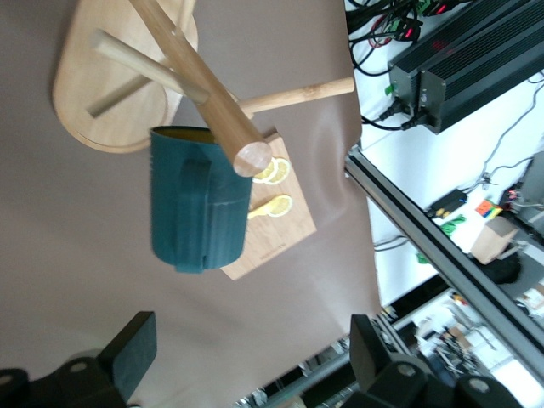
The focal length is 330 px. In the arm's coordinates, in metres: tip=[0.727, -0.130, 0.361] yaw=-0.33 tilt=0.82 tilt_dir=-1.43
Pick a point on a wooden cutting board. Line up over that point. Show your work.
Wooden cutting board: pixel (87, 76)
Going straight down, the gripper lands at: (203, 226)
Offset right in the image ≈ -0.047 m
Offset up in the image ≈ 0.003 m
Image right, in the arm's axes = (cos(yaw), sin(yaw)) = (cos(-0.33), sin(-0.33)) = (0.946, -0.324)
Image up, in the arm's axes = (-sin(yaw), cos(yaw)) = (0.324, 0.946)
Move = offset right × image right + offset up × image up = -0.047 × (0.946, -0.324) + 0.003 × (0.324, 0.946) = (-0.043, 0.018) m
New position = tip + move = (0.727, -0.130) + (-0.043, 0.018) = (0.684, -0.112) m
Distance to move = √((-0.043)² + 0.018²) = 0.047 m
Already lined up (within 0.02 m)? 0.047 ≥ 0.02, so no
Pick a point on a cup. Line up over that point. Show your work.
Cup: pixel (199, 195)
Going straight down, the gripper lands at: (203, 226)
Offset right in the image ≈ 0.003 m
Offset up in the image ≈ 0.023 m
Image right, in the arm's axes = (cos(yaw), sin(yaw)) = (cos(-0.33), sin(-0.33)) = (0.946, -0.324)
Image up, in the arm's axes = (-sin(yaw), cos(yaw)) = (0.324, 0.946)
Move = offset right × image right + offset up × image up = 0.003 × (0.946, -0.324) + 0.023 × (0.324, 0.946) = (0.010, 0.021) m
New position = tip + move = (0.727, -0.130) + (0.010, 0.021) = (0.737, -0.109) m
Distance to move = √(0.010² + 0.021²) = 0.023 m
Already lined up (within 0.02 m)? 0.023 ≥ 0.02, so no
